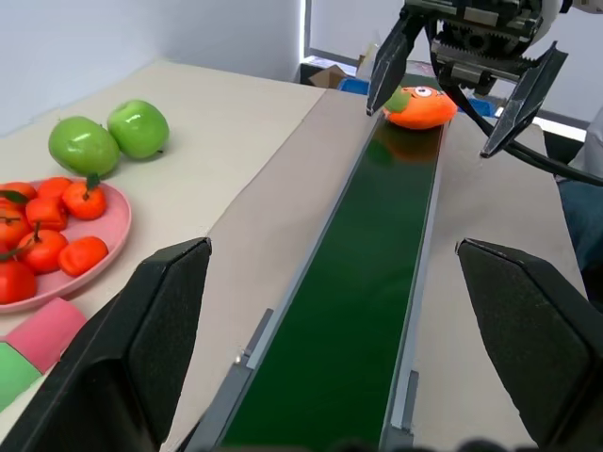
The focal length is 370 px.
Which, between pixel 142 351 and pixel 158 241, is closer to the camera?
pixel 142 351

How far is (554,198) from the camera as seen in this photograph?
47.0 cm

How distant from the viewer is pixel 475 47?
0.220 m

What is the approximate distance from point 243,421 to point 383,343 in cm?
9.4

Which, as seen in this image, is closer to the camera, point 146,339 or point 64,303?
point 146,339

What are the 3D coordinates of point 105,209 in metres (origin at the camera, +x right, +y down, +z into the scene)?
(-0.224, -0.020, 0.423)

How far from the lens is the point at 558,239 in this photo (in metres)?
0.416

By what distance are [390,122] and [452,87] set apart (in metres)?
0.225

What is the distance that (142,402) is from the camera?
0.205 ft

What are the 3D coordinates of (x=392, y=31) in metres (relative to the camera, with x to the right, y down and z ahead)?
(0.057, -0.122, 0.230)

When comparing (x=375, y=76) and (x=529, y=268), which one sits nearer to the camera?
(x=529, y=268)

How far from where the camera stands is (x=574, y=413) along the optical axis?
6.2 centimetres

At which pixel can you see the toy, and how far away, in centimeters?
(421, 104), 43.2 centimeters

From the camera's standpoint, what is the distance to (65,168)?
46.1 cm

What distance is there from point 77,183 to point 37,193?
0.147ft

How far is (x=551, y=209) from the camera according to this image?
45.3 centimetres

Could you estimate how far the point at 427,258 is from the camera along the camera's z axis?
281 millimetres

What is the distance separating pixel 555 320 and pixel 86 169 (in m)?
0.515
